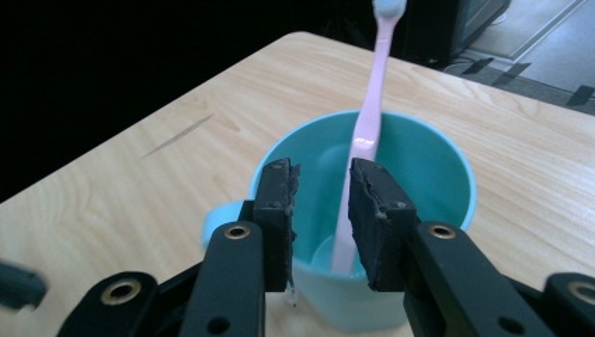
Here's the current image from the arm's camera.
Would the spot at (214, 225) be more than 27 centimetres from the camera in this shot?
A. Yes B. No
B
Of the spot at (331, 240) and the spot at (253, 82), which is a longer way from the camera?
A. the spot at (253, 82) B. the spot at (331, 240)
A
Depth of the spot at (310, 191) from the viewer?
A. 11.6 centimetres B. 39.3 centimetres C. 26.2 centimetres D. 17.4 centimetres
D
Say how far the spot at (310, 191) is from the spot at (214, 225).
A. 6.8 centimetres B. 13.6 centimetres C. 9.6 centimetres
A
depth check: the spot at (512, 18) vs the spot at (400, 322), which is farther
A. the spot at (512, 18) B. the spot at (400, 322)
A
